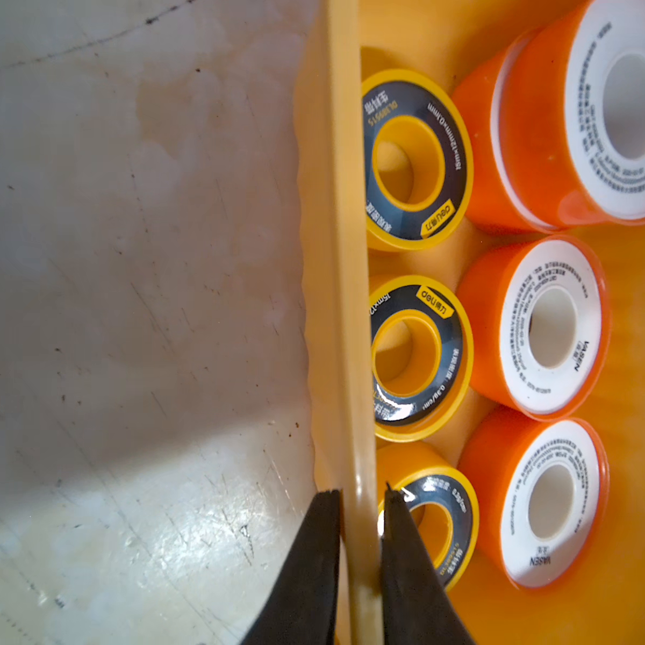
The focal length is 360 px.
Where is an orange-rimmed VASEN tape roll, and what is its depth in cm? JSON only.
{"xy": [580, 108], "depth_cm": 11.0}
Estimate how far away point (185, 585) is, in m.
0.12
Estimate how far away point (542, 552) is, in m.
0.15
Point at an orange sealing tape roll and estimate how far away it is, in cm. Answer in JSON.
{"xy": [534, 289], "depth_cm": 13.9}
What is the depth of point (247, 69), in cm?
11.1
